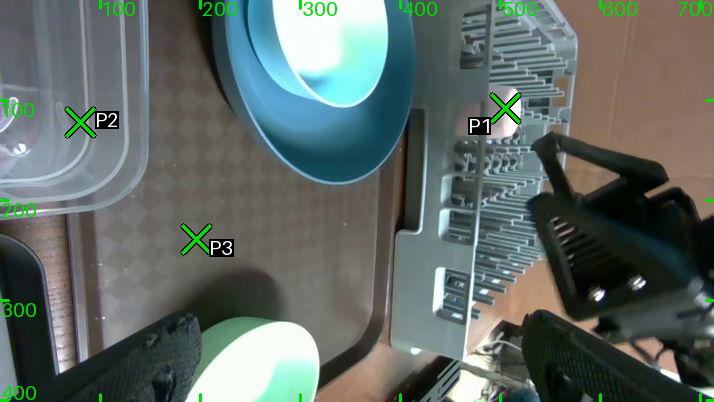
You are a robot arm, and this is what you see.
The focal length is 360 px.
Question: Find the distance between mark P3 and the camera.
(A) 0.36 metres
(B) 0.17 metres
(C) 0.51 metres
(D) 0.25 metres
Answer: D

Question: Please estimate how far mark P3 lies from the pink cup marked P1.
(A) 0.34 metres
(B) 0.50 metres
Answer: A

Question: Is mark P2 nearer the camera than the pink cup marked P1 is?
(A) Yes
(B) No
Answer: A

